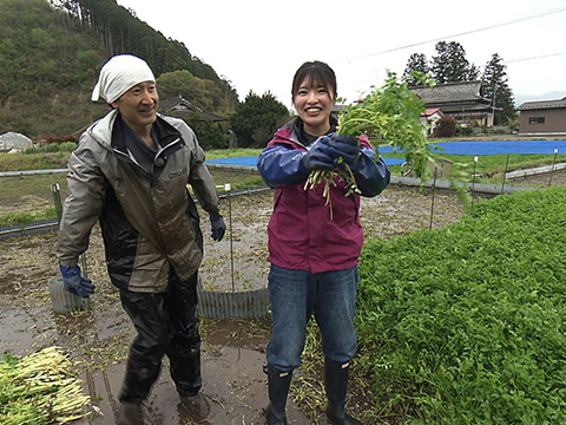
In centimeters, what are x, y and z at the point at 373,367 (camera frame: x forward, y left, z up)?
(243, -55, -95)

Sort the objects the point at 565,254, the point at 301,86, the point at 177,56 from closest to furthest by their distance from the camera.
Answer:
1. the point at 301,86
2. the point at 565,254
3. the point at 177,56

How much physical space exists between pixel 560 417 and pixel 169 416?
193 cm

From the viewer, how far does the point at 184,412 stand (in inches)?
91.4

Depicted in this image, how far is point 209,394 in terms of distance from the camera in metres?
2.49

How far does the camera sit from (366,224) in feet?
22.4

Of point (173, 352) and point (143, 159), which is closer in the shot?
point (143, 159)

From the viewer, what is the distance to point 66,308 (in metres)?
3.62

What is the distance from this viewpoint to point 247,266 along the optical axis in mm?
4963

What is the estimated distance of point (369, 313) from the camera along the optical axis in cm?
259

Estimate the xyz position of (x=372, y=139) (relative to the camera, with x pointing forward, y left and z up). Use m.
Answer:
(1.66, -0.37, 0.30)

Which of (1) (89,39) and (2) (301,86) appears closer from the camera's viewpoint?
(2) (301,86)

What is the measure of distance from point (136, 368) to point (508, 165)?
14077 mm

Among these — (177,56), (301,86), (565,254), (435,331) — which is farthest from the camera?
(177,56)

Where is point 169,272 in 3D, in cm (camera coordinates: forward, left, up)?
(206, 60, -31)

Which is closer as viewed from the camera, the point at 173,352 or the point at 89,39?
the point at 173,352

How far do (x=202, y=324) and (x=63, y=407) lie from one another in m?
1.25

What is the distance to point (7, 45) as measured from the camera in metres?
58.9

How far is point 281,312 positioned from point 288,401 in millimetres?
817

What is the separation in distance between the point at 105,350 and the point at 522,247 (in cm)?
337

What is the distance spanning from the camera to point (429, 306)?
2365 mm

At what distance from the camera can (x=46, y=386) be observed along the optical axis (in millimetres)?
2367

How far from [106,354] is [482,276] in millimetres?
2728
